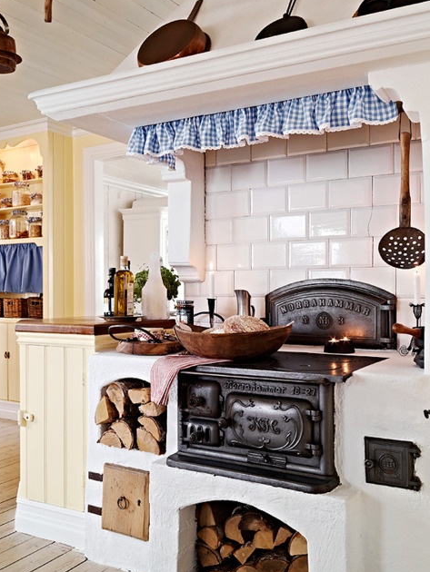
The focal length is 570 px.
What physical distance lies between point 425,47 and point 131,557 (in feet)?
6.74

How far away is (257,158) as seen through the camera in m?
2.69

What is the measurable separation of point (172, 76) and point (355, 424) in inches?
53.2

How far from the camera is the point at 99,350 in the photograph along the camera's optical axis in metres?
2.44

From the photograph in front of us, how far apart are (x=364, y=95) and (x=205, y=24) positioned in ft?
2.61

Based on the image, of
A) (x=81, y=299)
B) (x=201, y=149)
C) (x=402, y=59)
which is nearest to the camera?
(x=402, y=59)

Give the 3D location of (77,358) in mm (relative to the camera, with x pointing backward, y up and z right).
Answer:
(-2467, -313, -594)

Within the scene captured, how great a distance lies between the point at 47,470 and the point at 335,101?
196 cm

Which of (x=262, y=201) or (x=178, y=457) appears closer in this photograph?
(x=178, y=457)

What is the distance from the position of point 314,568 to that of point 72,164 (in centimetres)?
393

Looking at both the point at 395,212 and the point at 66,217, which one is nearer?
the point at 395,212

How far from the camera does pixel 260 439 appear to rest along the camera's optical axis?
181cm

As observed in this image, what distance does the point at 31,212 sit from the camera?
5.13 m

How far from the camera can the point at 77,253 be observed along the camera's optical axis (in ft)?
15.7

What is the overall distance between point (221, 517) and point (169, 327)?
1038mm

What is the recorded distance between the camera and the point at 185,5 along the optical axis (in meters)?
2.46

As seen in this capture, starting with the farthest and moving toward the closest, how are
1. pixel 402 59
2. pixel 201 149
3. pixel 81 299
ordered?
pixel 81 299
pixel 201 149
pixel 402 59

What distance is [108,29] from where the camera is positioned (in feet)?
10.6

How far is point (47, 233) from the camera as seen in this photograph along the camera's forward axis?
183 inches

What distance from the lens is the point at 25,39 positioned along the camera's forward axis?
3319 millimetres

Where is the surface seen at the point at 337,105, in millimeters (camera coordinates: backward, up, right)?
(-2031, 640, 436)

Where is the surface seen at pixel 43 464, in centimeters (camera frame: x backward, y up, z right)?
(-256, -80, -77)

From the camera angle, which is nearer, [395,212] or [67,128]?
[395,212]
